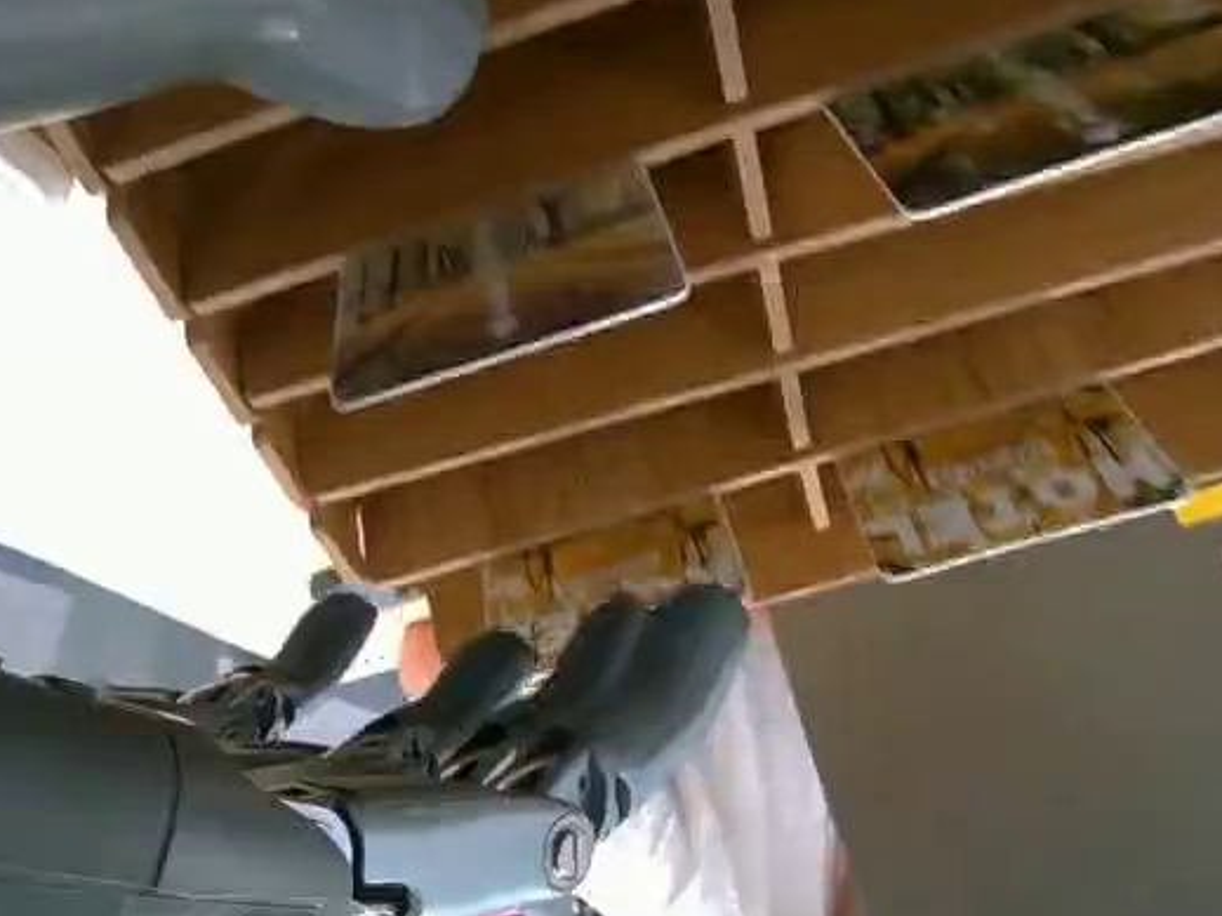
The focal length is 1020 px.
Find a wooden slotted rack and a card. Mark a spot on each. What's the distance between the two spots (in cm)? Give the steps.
Wooden slotted rack: pixel (874, 326), depth ≈ 19.0 cm
Card: pixel (1020, 479), depth ≈ 18.9 cm
Offset in the image plane ≈ 3.9 cm
Depth offset = 19.0 − 18.9 = 0.1 cm
Total distance = √(offset in the image plane² + depth offset²) = √(3.9² + 0.1²) = 3.9 cm
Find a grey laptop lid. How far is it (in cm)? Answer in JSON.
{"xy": [1152, 738], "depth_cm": 30.8}
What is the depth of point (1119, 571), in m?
0.34
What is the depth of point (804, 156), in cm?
18.1
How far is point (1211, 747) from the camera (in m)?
0.30
